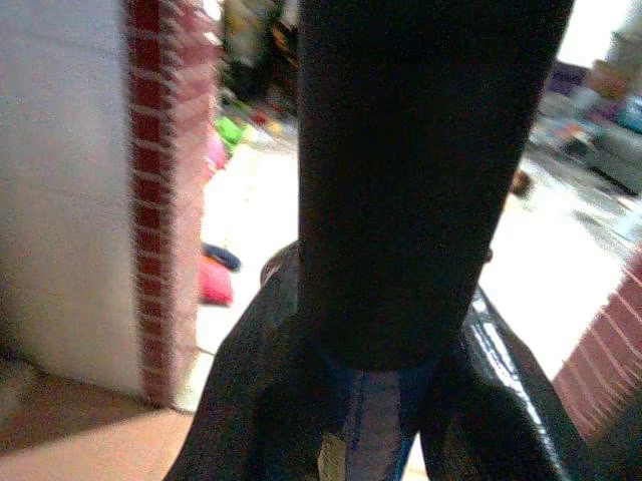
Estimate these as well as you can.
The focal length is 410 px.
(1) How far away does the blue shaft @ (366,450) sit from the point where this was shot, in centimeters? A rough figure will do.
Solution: 7 cm.
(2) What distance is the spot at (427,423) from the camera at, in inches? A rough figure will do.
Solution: 3 in.
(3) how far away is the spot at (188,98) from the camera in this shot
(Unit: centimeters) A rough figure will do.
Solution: 58 cm.
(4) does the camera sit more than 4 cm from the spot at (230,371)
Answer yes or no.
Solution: Yes.
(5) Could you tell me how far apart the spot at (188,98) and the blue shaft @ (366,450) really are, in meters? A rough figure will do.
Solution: 0.59 m.
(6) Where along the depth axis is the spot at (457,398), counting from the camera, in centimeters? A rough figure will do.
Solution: 6 cm.
